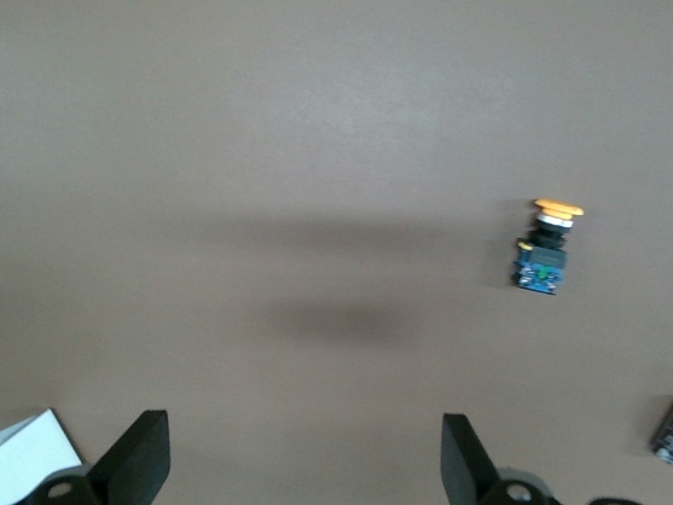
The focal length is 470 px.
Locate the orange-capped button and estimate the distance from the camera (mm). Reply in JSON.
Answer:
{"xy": [545, 248], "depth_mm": 408}

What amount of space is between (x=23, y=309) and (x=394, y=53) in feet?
1.46

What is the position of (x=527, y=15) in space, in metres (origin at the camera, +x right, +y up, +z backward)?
(0.162, 0.202, -0.394)

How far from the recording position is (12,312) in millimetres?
480

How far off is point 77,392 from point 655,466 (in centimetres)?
60.2

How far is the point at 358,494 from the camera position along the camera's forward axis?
0.49 meters

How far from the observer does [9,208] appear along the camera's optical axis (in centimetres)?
45.9

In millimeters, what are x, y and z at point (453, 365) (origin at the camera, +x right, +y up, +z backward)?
(116, -112, -459)

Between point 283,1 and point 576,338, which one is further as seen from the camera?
point 576,338

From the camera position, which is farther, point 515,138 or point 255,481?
point 255,481

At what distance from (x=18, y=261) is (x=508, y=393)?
0.51 metres

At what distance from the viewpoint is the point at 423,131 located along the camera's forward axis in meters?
0.42

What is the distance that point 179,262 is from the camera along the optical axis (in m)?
0.46

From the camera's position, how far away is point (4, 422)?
1.659 ft

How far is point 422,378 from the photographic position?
0.46 m

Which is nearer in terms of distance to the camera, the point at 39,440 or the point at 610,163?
the point at 610,163

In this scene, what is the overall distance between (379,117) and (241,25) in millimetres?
146

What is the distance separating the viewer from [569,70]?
0.40m
